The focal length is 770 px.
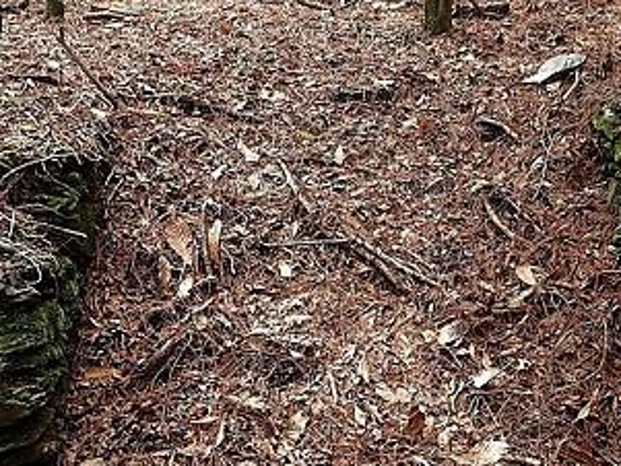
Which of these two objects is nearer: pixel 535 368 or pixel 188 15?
pixel 535 368

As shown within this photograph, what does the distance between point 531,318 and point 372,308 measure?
0.84m

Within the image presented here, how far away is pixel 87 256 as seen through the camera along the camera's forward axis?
4155mm

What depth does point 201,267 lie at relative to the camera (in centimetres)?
433

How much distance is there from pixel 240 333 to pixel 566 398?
65.3 inches

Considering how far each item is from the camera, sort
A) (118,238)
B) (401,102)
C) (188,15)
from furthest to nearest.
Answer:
(188,15) → (401,102) → (118,238)

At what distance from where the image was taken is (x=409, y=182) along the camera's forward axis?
193 inches

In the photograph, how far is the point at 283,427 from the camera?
3.64 metres

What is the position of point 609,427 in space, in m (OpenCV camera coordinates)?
(1.41, 0.92, 3.58)

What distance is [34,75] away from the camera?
515 cm

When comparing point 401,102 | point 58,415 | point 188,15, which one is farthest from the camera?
point 188,15

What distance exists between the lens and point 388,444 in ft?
11.7

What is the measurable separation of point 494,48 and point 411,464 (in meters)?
3.71

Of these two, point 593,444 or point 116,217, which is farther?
point 116,217

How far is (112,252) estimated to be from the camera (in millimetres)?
4323

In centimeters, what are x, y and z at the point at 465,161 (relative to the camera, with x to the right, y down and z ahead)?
(101, -46, 499)

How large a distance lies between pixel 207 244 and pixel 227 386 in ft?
3.13

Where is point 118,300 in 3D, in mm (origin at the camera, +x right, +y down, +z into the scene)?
(-1010, 354, 4125)

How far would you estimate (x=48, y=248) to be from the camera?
12.1 feet

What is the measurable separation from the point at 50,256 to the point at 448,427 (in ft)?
6.65

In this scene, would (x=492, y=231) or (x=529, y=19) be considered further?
(x=529, y=19)

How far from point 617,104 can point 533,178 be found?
2.14 ft

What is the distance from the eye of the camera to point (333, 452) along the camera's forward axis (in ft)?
11.6
